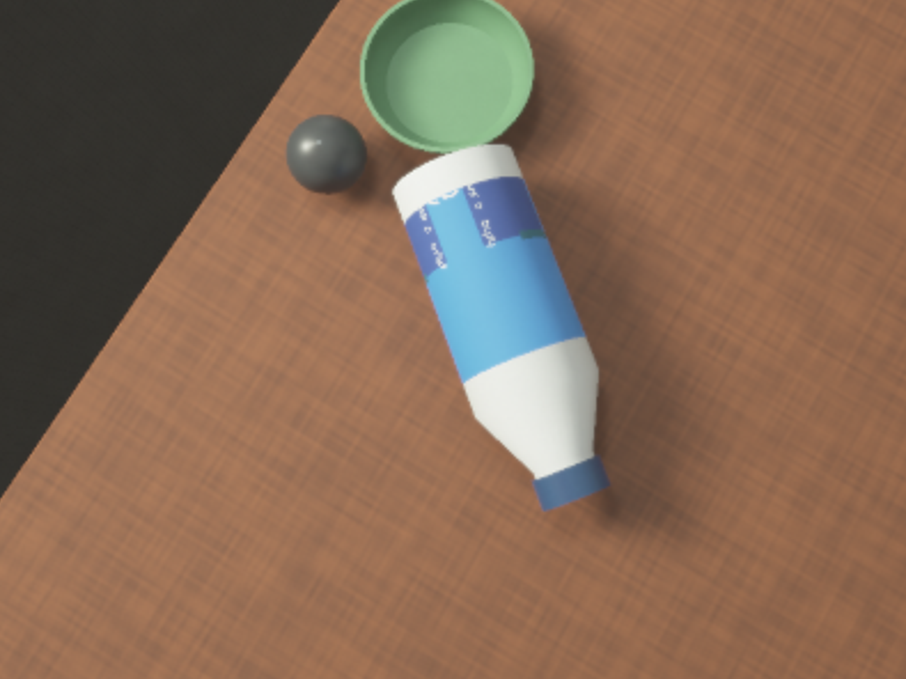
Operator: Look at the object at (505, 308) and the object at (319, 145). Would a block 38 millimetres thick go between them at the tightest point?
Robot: No.
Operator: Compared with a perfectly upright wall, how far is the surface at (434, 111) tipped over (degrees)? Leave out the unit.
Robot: 90
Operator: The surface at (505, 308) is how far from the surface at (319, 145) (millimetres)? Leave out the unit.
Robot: 111
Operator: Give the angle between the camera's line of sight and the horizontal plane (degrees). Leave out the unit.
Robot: 82
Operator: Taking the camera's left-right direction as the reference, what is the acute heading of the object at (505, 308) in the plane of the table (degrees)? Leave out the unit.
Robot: 70
